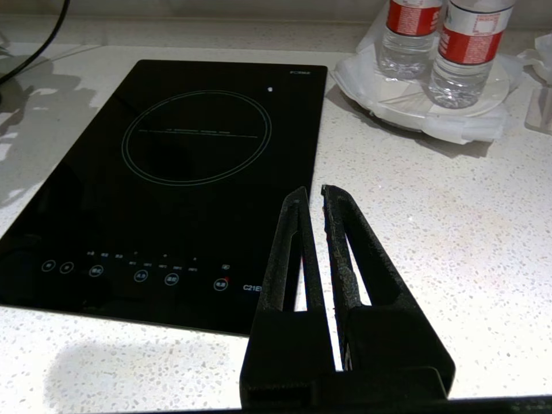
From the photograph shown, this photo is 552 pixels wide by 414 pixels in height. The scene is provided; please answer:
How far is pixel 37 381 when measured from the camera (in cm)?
29.7

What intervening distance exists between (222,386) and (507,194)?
0.34 metres

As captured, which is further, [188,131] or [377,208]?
[188,131]

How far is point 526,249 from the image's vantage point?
0.34 m

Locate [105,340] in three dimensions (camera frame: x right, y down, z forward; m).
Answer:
(-0.142, 0.112, 0.313)

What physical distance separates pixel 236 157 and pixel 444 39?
26.6cm

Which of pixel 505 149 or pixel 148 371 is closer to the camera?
pixel 148 371

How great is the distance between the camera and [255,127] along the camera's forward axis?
47.8 cm

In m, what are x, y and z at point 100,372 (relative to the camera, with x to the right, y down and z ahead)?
(-0.139, 0.131, 0.297)

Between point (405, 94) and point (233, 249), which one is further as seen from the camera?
point (405, 94)

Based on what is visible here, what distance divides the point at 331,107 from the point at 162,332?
1.142ft

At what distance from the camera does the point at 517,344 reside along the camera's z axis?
0.941 ft

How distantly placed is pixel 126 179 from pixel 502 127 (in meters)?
0.43

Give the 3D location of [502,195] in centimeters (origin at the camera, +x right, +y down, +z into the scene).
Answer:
(24.3, -1.2, 38.5)

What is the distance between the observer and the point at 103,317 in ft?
1.07

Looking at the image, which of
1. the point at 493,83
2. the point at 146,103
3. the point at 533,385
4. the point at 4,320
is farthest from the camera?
the point at 146,103

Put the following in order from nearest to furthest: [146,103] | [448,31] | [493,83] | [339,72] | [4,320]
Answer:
[4,320], [448,31], [493,83], [339,72], [146,103]

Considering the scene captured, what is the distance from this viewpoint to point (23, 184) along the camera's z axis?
44.6 centimetres

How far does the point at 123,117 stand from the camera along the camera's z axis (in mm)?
515

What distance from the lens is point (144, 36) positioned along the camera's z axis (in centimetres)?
63.7

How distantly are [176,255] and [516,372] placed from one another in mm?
304

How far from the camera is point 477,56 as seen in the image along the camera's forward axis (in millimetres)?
383

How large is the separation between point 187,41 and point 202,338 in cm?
50.5
